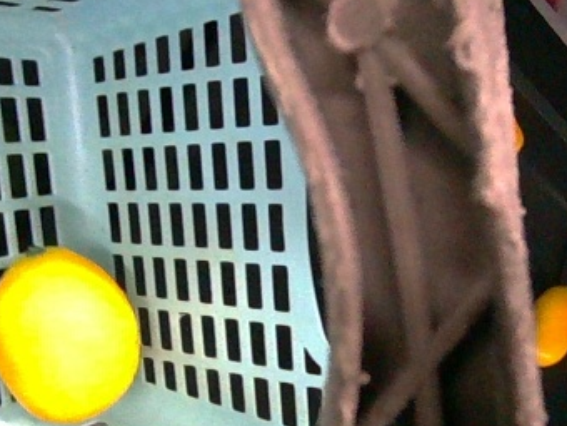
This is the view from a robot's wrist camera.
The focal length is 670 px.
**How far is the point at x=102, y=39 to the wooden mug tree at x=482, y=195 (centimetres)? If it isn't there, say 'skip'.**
skip

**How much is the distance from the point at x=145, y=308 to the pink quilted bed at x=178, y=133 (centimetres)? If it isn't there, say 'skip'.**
skip

**The point at x=220, y=314 — depth (centimetres)?**
30.0

